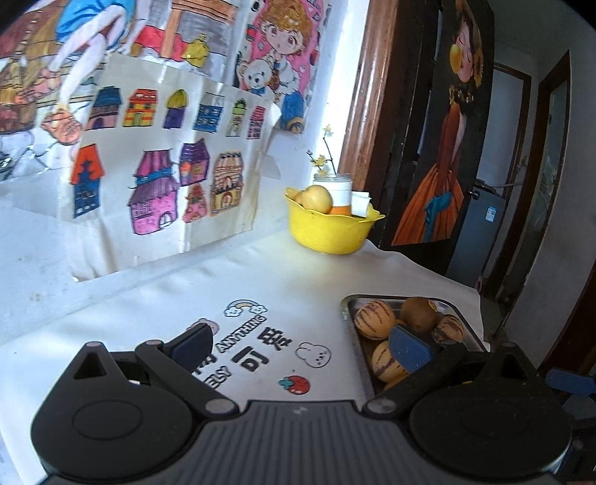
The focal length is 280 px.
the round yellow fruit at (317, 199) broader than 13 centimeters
No
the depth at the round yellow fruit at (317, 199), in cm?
Approximately 48.7 centimeters
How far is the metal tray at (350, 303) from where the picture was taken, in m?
Approximately 0.403 meters
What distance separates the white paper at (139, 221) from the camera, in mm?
Approximately 312 millimeters
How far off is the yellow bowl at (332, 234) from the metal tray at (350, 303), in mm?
Approximately 163 millimeters
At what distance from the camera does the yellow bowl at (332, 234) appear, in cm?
Approximately 52.1 centimeters
